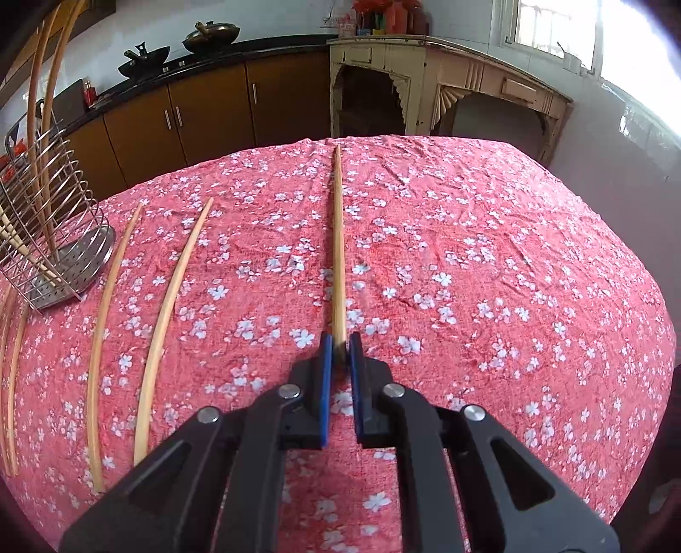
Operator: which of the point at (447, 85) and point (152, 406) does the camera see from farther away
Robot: The point at (447, 85).
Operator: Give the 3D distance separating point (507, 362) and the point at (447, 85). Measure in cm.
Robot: 66.5 centimetres.
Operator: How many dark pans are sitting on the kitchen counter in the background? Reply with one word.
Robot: Two
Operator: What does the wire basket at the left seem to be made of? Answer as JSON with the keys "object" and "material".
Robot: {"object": "wire basket", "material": "metal"}
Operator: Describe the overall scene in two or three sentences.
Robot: A gripper with two dark jaws reaches over a rounded table covered by a pink cloth with small white flowers, where several thin wooden sticks lie and a metal wire basket stands at the left. Behind the table is a kitchen with brown cabinets, a dark countertop and a worn, cream-coloured piece of furniture. Bright light comes in through a window at the upper right.
